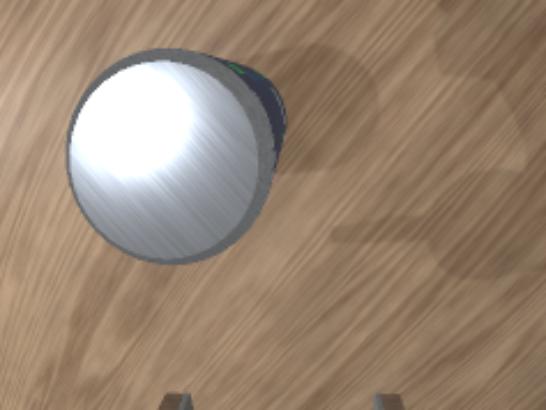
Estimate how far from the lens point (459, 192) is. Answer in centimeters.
23.8 cm.
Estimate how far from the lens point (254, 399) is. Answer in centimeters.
29.0 cm.
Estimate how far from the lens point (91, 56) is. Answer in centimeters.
22.8 cm.
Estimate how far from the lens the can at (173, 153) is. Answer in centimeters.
11.7 cm.
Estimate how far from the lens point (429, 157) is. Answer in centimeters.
23.3 cm.
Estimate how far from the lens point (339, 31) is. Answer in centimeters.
21.7 cm.
